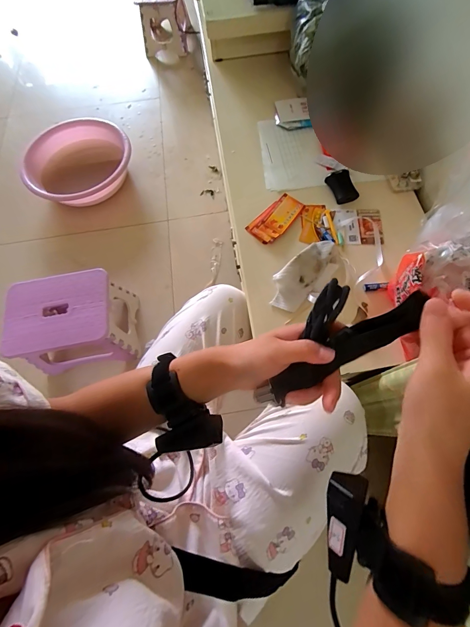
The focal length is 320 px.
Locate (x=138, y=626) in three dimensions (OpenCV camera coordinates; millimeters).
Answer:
(-59, 189, 224)

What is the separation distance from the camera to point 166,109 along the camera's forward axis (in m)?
1.20

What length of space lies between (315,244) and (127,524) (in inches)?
19.05

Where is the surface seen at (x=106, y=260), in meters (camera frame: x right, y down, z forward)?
(-0.393, -0.175, 0.983)

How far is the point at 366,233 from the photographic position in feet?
2.04

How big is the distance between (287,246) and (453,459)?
0.48 m

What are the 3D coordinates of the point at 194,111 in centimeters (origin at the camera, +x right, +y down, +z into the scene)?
(-15.8, -81.1, 117.8)

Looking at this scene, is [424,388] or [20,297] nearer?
[424,388]

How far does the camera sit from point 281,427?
1.645 ft

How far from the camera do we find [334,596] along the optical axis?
0.966ft

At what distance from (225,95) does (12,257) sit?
33.13 inches

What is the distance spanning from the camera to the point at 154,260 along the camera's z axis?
981 mm

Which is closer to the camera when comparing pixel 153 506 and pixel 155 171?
pixel 153 506

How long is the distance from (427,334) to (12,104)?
1733mm

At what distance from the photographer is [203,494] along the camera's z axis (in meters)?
0.50

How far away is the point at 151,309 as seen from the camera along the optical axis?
95.4 centimetres

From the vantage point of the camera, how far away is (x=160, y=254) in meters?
0.99

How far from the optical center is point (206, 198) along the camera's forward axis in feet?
3.40

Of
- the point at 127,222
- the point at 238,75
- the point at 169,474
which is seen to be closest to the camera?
the point at 169,474

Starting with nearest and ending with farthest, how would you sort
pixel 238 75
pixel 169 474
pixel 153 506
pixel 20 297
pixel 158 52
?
pixel 153 506 → pixel 169 474 → pixel 20 297 → pixel 238 75 → pixel 158 52

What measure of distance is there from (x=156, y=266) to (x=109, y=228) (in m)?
0.21

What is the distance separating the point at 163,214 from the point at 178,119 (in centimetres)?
45.5
